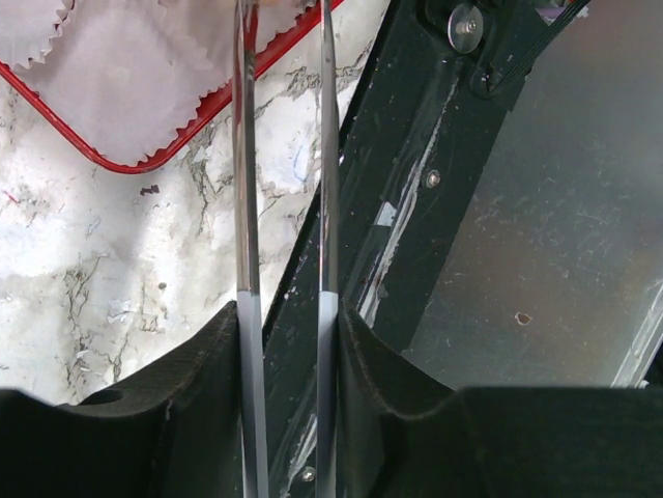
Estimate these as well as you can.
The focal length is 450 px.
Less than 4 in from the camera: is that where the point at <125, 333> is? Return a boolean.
false

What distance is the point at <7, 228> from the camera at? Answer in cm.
approximately 19.8 cm

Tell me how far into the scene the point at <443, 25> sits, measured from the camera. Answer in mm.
approximately 285 mm

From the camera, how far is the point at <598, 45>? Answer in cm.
approximately 37.2 cm

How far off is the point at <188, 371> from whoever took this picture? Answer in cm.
approximately 8.5 cm

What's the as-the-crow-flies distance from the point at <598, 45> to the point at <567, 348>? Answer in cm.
approximately 30.3 cm

